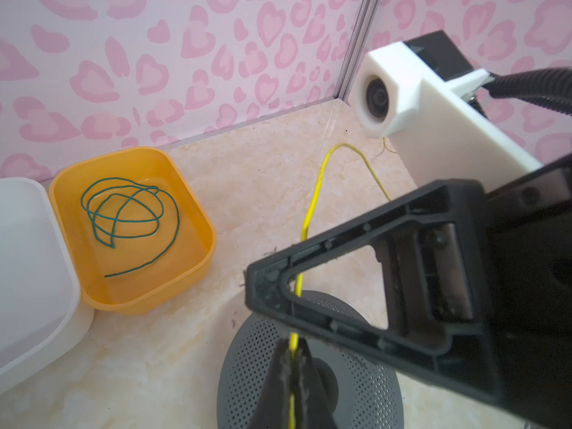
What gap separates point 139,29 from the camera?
0.388 meters

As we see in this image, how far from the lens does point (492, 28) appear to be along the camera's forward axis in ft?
1.590

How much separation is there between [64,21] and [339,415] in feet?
1.886

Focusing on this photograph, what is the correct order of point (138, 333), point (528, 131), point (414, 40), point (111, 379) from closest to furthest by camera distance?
point (414, 40), point (111, 379), point (138, 333), point (528, 131)

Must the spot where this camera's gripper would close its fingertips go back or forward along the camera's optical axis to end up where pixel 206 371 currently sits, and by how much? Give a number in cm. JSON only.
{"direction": "forward", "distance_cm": 21.1}

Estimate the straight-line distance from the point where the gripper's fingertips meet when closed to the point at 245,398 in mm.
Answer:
195

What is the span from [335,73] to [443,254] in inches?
30.75

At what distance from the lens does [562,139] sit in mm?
469

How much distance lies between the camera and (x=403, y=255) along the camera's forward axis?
3.63 inches

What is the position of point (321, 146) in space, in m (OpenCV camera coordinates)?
(0.089, -0.162, 0.608)

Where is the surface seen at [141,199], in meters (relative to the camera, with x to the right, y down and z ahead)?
(-0.250, -0.024, 0.423)

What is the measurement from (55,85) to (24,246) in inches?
8.99

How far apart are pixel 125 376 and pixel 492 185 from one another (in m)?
0.386

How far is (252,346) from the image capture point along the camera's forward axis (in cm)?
26.8

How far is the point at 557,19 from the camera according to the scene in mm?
419

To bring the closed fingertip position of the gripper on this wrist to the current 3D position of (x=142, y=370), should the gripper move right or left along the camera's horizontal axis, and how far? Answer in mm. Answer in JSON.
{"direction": "left", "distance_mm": 174}

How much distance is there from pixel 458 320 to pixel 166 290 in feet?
1.008

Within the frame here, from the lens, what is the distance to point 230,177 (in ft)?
1.631

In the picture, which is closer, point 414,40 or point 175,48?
point 414,40

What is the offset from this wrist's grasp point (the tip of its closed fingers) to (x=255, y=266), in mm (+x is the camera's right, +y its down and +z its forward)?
(-12, -33, -7)

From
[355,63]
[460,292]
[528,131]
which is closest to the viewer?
[460,292]

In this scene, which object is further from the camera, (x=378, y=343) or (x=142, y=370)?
(x=142, y=370)

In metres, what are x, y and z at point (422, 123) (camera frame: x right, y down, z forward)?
(0.066, -0.041, 0.116)

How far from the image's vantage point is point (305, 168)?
0.551 m

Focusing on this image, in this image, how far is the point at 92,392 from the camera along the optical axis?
0.277 meters

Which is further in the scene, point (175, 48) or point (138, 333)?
point (175, 48)
